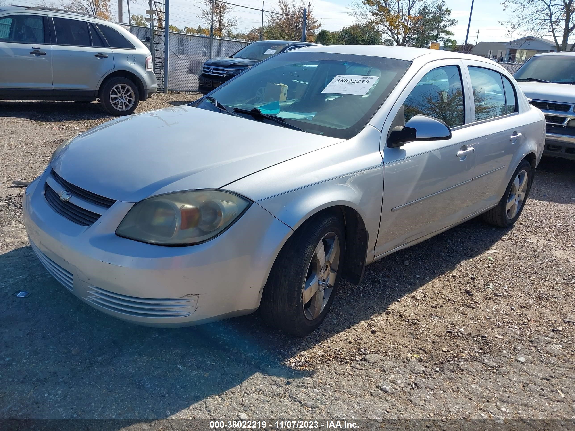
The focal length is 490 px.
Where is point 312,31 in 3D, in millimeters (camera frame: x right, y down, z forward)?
(1870, -13951, 37219)

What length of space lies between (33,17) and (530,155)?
8269 millimetres

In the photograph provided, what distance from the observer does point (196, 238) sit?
2305mm

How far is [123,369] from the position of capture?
8.14 feet

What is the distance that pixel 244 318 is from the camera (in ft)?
9.98

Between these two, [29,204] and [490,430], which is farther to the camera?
[29,204]

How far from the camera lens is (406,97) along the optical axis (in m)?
3.32

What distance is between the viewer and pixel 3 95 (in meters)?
8.39

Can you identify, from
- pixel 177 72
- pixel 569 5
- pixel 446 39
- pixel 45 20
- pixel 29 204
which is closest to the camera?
pixel 29 204

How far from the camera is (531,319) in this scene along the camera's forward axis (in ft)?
11.2

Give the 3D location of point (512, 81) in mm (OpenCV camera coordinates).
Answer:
(2220, -1322, 4852)

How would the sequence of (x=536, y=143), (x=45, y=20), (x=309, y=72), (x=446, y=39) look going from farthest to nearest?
1. (x=446, y=39)
2. (x=45, y=20)
3. (x=536, y=143)
4. (x=309, y=72)

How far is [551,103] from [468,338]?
6.10m

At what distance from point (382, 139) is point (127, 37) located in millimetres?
7985

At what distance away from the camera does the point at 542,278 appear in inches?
162

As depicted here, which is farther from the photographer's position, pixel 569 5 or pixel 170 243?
pixel 569 5

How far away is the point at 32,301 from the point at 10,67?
6.83 m

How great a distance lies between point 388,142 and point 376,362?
1353 mm

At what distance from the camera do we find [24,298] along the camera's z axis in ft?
9.91

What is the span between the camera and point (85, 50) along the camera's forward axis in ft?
29.4

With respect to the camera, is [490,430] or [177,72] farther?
[177,72]

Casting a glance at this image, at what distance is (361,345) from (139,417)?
1336 millimetres

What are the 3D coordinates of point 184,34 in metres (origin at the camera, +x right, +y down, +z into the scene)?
(-3.07, -5.42, 14.70)
